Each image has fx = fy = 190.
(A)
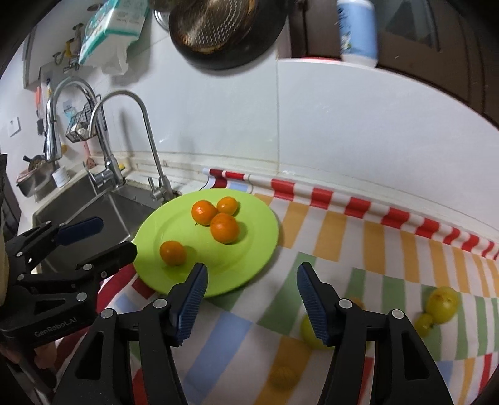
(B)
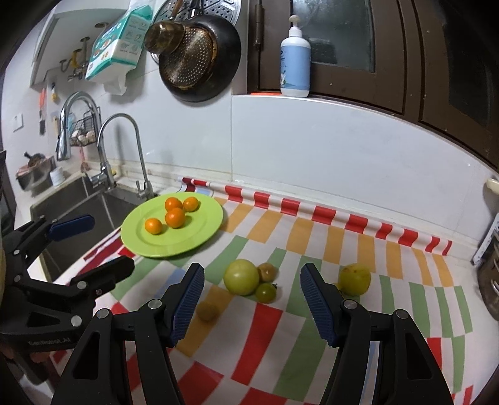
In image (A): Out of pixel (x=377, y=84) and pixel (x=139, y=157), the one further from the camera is pixel (x=139, y=157).
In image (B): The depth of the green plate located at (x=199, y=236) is 33.2 centimetres.
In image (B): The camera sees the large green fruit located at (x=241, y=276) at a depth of 23.3 centimetres.
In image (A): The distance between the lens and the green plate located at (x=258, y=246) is 24.8 centimetres.
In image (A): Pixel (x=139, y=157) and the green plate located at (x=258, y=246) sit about 51.1 centimetres from each other.
